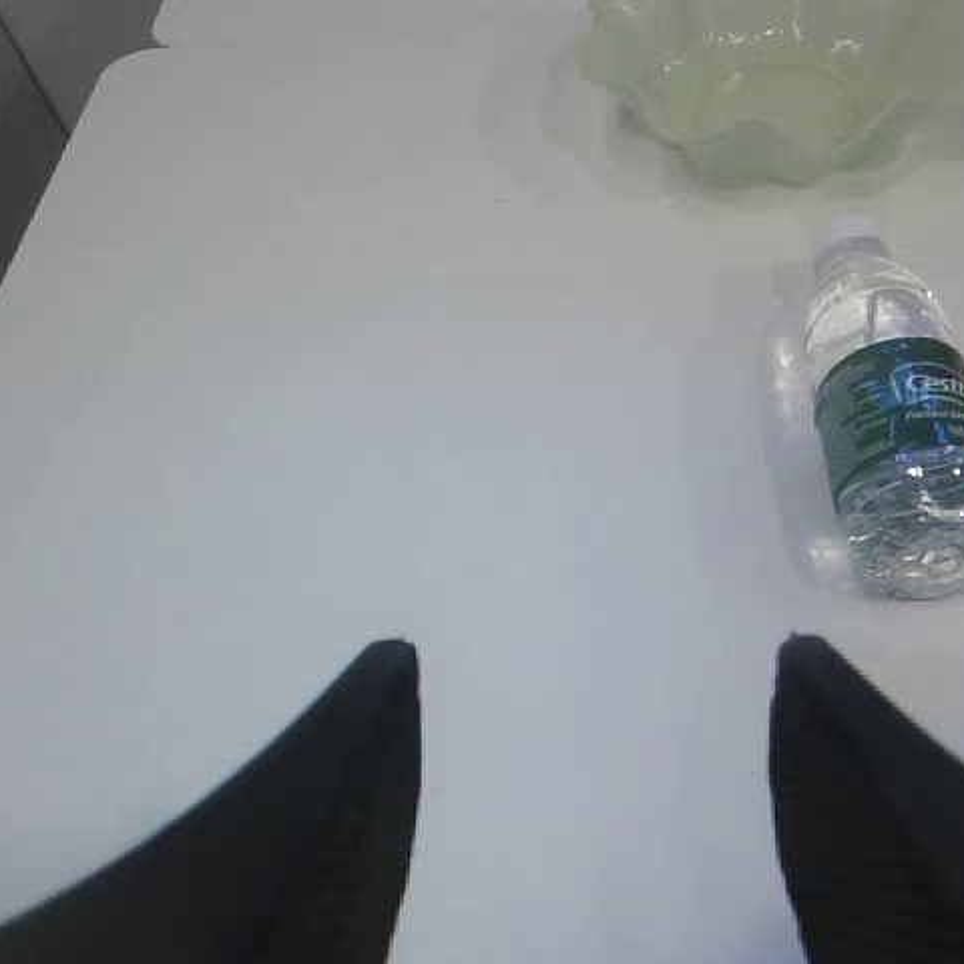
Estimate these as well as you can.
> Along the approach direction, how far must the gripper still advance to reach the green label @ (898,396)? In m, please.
0.243 m.
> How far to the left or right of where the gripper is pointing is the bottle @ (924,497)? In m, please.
0.115 m to the right.
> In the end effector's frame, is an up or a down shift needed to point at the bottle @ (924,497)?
Down.
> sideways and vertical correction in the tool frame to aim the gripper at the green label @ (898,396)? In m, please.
0.114 m to the right and 0.039 m down.
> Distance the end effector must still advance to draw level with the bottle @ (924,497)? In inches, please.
8.2 in.
